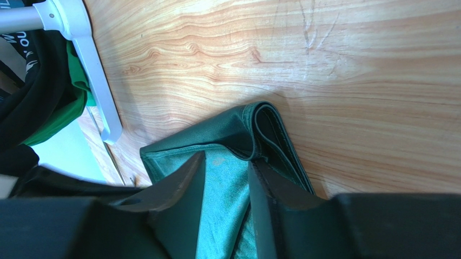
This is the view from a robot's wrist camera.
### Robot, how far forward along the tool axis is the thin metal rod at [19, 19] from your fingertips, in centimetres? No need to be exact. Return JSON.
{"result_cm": 18}

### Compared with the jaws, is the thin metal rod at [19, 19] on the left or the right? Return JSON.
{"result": "left"}

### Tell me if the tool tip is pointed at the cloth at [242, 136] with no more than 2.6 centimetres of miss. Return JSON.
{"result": true}

